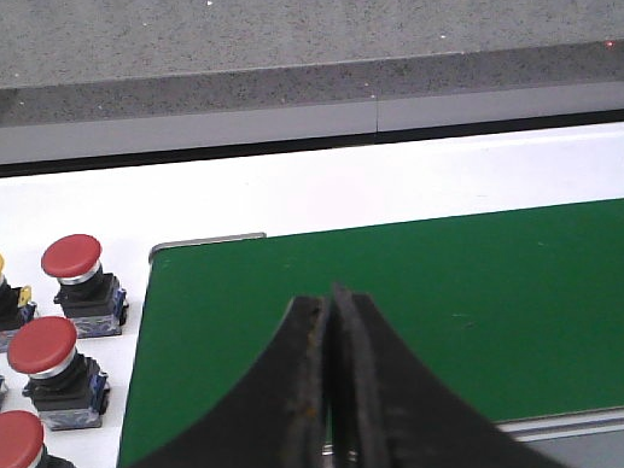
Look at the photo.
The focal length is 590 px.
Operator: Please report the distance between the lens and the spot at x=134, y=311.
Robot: 45.8 cm
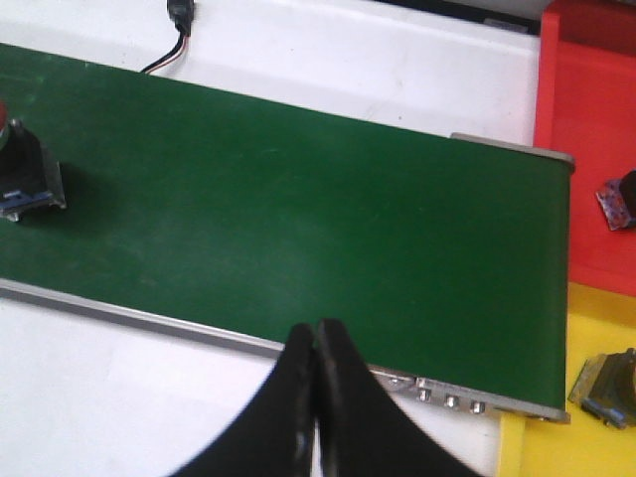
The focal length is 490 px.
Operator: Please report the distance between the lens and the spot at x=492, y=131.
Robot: 39.1 cm
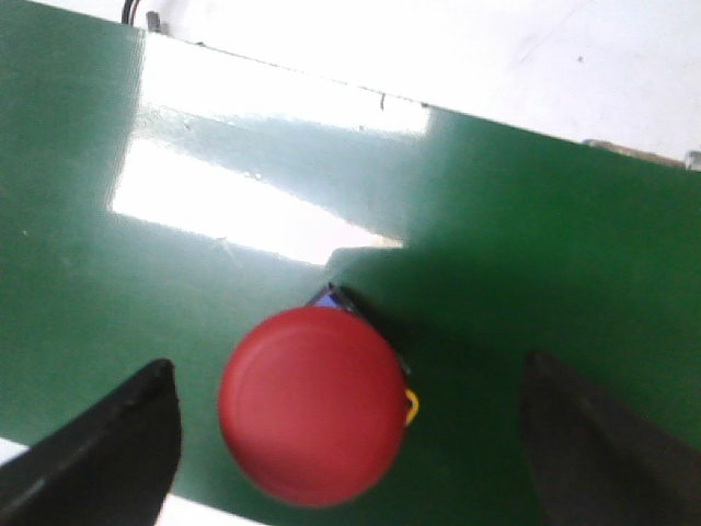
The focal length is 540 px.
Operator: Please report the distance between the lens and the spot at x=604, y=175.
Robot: 17.7 cm
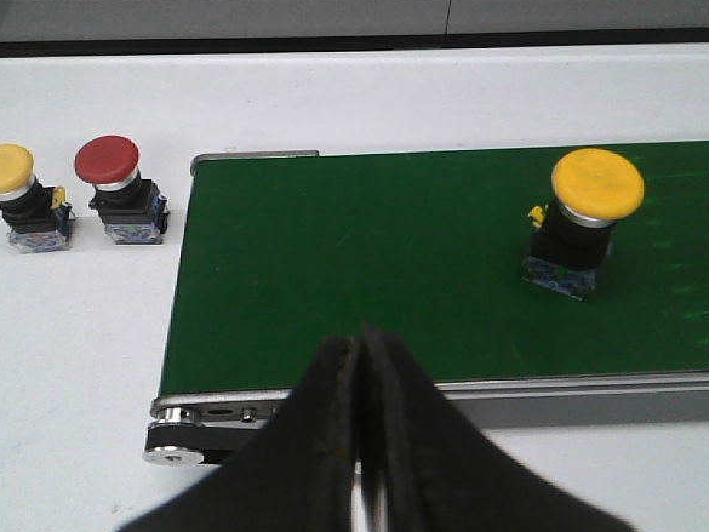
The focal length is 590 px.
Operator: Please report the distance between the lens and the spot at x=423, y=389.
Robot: 9.2 cm
